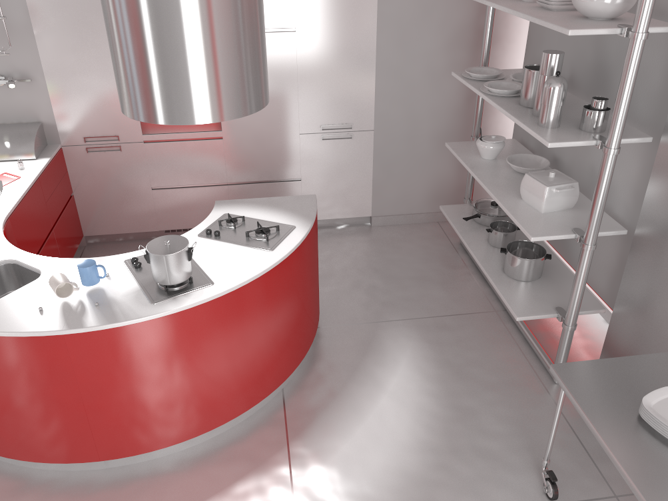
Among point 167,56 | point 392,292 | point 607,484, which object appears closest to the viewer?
point 167,56

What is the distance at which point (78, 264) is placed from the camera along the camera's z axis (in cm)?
269

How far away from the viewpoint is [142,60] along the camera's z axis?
7.39 feet

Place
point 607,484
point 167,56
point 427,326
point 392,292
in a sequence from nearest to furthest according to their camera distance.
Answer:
point 167,56
point 607,484
point 427,326
point 392,292

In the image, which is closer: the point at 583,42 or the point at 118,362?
the point at 118,362

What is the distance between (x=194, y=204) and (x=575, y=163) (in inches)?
114

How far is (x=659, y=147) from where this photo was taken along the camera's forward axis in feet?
9.12

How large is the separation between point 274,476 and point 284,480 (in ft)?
0.18

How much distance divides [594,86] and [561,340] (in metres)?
1.47

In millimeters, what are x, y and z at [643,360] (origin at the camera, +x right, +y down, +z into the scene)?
(1349, 478, 2574)

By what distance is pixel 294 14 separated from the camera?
4.23 metres

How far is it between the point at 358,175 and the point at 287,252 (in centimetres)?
207

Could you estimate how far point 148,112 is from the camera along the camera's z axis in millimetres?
2357

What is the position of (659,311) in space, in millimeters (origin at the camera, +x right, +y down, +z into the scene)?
(1585, 297, 2869)

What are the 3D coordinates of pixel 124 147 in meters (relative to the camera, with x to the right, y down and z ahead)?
(-1.60, -0.79, 4.53)

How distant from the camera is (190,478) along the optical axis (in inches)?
113

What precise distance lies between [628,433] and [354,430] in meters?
1.38

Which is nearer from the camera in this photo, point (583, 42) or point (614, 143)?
point (614, 143)

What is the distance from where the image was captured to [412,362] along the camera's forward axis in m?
3.60

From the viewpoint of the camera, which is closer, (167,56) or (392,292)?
(167,56)

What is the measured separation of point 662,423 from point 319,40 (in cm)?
335

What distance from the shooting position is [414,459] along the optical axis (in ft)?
9.73

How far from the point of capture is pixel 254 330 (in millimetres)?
2950
